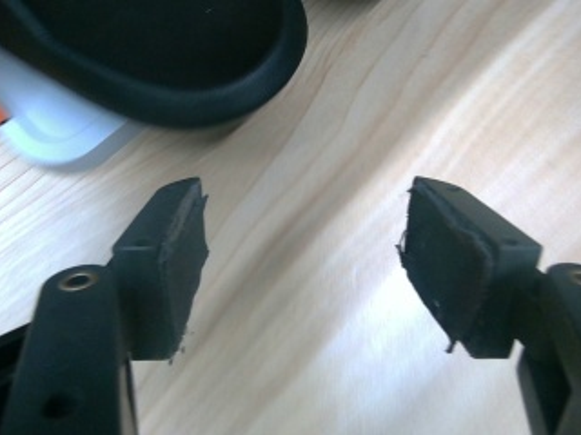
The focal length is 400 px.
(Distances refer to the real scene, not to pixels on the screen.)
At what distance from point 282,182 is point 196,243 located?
0.07 metres

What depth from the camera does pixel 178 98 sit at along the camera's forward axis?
0.13 m

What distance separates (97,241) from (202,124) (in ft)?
0.21

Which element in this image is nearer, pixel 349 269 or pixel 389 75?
pixel 349 269

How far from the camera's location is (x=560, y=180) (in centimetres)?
17.5

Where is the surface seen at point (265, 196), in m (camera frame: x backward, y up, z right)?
(-0.161, 0.008, -0.010)

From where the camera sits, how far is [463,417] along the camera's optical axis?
149 mm

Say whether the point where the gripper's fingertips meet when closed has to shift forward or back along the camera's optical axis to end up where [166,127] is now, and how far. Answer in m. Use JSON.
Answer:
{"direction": "forward", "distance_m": 0.024}

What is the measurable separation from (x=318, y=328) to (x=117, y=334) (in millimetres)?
102

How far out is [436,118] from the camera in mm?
176

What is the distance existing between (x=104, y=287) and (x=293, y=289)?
92 millimetres

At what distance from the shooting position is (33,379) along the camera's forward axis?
0.05 meters

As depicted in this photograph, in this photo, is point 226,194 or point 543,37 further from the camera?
point 543,37

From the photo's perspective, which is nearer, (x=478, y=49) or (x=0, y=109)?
(x=0, y=109)

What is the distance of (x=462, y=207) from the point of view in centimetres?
8.9

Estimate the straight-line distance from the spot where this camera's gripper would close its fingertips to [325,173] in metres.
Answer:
0.06

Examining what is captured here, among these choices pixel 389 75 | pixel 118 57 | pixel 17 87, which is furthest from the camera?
pixel 389 75

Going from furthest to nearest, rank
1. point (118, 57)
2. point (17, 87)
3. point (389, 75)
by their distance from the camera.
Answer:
point (389, 75) > point (17, 87) > point (118, 57)

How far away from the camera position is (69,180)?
0.15m

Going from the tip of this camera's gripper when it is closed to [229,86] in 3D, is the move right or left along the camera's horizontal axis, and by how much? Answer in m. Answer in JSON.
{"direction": "left", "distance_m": 0.022}

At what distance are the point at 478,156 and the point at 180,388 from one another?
15.4 centimetres

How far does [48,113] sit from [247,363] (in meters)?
0.12

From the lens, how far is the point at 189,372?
0.470 ft

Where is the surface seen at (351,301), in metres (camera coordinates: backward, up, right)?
(-0.155, -0.033, 0.024)

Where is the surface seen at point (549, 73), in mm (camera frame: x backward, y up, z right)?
(-187, 68, 121)

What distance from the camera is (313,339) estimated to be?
0.492ft

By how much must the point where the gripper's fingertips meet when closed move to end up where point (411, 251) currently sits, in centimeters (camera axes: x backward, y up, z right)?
(-0.1, -1.4, 3.1)
